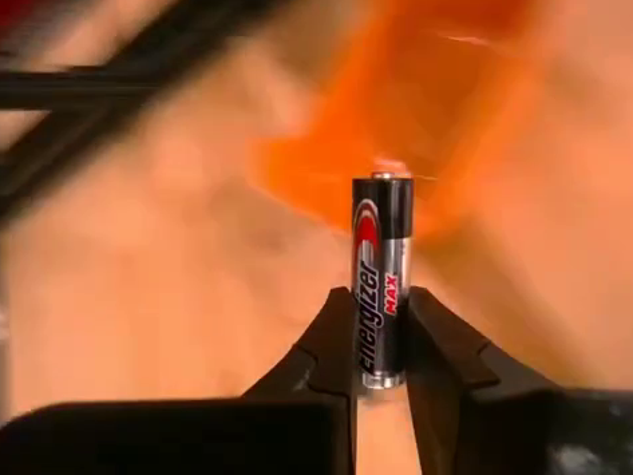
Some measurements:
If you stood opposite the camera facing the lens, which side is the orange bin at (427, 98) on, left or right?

Left

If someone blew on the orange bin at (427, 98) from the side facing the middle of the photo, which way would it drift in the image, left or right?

Right

